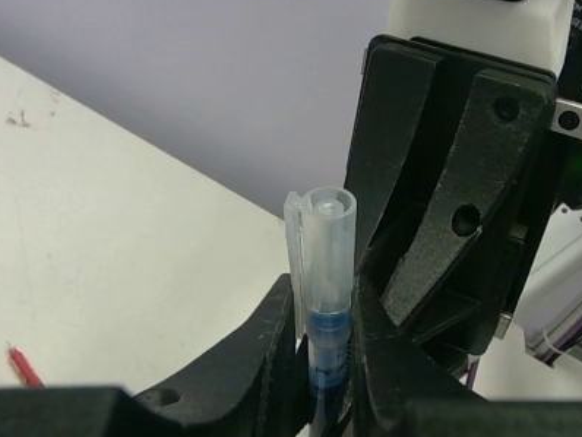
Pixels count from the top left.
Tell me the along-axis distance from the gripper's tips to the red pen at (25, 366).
128 mm
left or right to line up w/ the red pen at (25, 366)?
left
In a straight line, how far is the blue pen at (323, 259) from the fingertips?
28 mm
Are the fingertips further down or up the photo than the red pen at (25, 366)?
up
